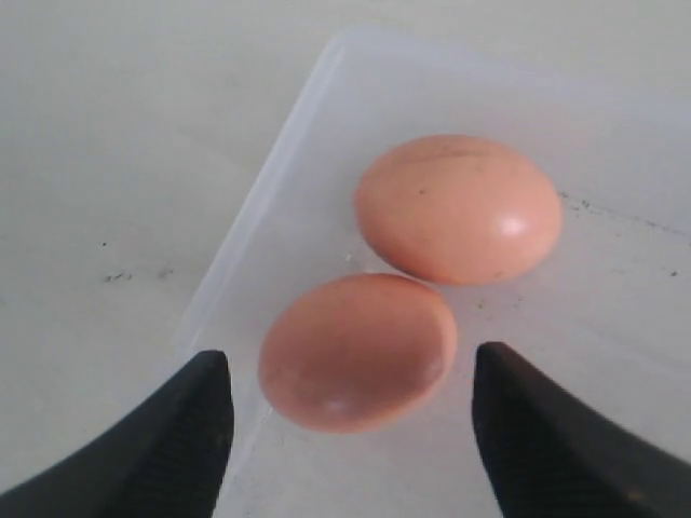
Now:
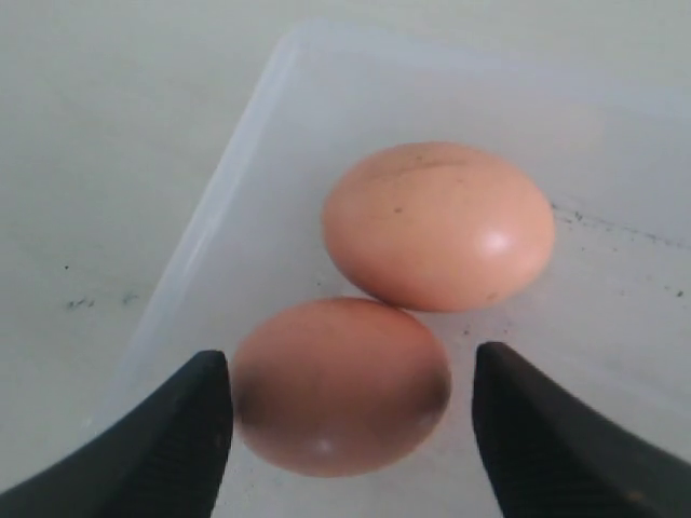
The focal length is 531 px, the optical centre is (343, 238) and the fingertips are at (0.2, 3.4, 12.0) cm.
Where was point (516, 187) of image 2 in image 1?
[529, 177]
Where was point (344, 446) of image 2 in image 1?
[359, 406]
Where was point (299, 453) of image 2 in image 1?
[318, 414]
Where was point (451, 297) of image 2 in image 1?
[467, 272]
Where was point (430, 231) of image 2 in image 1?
[451, 213]
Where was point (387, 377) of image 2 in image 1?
[403, 344]
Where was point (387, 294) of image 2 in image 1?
[409, 267]
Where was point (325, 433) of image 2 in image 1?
[343, 394]
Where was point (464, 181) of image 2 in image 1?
[483, 170]
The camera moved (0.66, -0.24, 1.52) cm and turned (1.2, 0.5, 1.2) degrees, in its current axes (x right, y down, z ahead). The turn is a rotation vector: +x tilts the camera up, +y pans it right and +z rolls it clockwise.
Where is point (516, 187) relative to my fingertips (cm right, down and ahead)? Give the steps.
Same point in image 1: (529, 177)
Lens distortion: small
Corrected for the turn = (529, 177) rotated by (-1.2, -0.5, -1.2) degrees = (522, 185)
Shift in x = 522 - 516 = 6 px, too small to triangulate
Estimated depth ~ 12.3 cm
Right of the camera = (x - centre x) * depth / focal length = (516 - 343) * 12.3 / 531 = 4.0 cm
Down from the camera = (y - centre y) * depth / focal length = (187 - 238) * 12.3 / 531 = -1.2 cm
From the fingertips = (right, down, depth) - fingertips = (4.0, -1.2, 12.3) - (0.2, 3.4, 12.0) = (3.8, -4.6, 0.3) cm
Between the fingers? no
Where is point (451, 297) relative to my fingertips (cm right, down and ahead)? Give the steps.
Same point in image 1: (467, 272)
Lens distortion: small
Corrected for the turn = (467, 272) rotated by (-1.2, -0.5, -1.2) degrees = (463, 281)
Shift in y = 281 - 297 = -16 px
Pixels from centre = 281 - 238 = 43 px
Depth = (focal length * move down - pixels from centre * move ahead) / shift = (531 * (-0.24) - 43 * 1.52) / (-16) = (-127.44 - 65.36) / (-16) = -192.8 / (-16) = 12.1 cm
Right of the camera = (x - centre x) * depth / focal length = (451 - 343) * 12.1 / 531 = 2.5 cm
Down from the camera = (y - centre y) * depth / focal length = (297 - 238) * 12.1 / 531 = 1.3 cm
From the fingertips = (right, down, depth) - fingertips = (2.5, 1.3, 12.1) - (0.2, 3.4, 12.0) = (2.3, -2.1, 0.1) cm
Between the fingers? no
